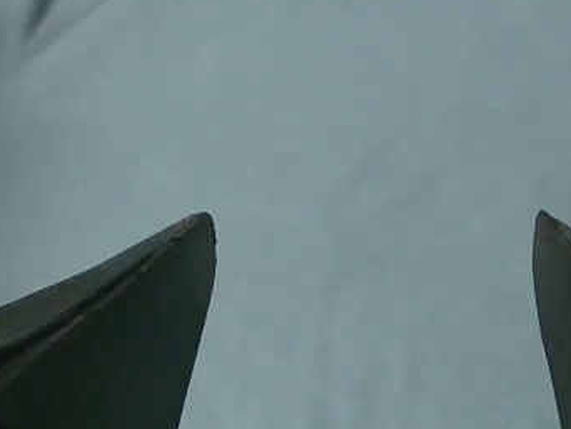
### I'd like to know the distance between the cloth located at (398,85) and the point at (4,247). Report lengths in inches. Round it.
13 inches

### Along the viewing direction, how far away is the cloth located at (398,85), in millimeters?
339 millimeters

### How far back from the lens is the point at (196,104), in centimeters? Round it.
41 centimeters

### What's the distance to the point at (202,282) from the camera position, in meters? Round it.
0.15 meters

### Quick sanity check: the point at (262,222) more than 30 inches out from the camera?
No

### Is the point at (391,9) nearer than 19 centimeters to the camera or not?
No

